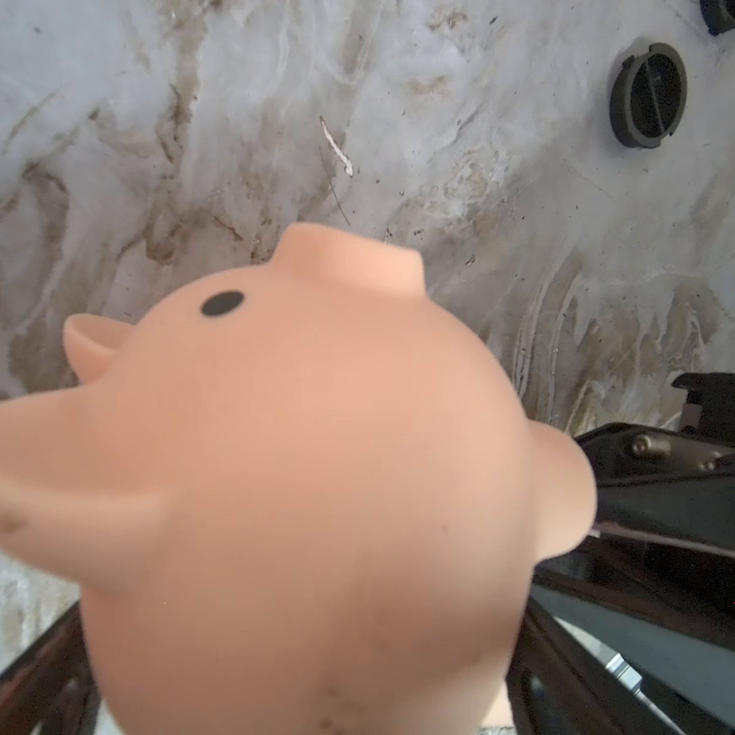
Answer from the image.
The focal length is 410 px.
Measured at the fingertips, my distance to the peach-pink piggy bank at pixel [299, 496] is 0.05 m.
